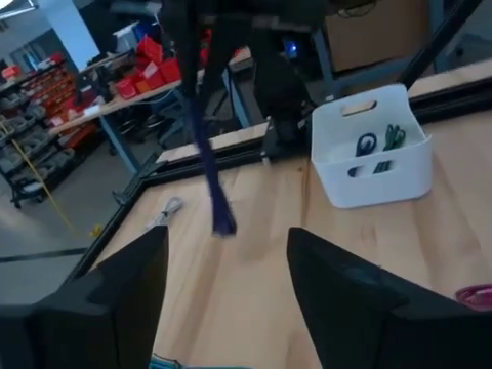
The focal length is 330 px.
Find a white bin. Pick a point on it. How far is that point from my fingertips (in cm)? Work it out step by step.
Where the fingertips would meet: at (235, 246), depth ≈ 11.0 cm
White bin: at (343, 121), depth ≈ 56.2 cm
Forward = object depth - fingertip depth = 56.2 - 11.0 = 45.2 cm
Right of the fingertips ≈ 22.7 cm
Down from the fingertips ≈ -13.2 cm
Total distance = √(forward² + right² + down²) = √(45.2² + 22.7² + (-13.2)²) = 52.3 cm
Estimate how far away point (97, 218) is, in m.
3.005
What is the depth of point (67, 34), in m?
4.332
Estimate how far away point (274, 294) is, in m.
0.392
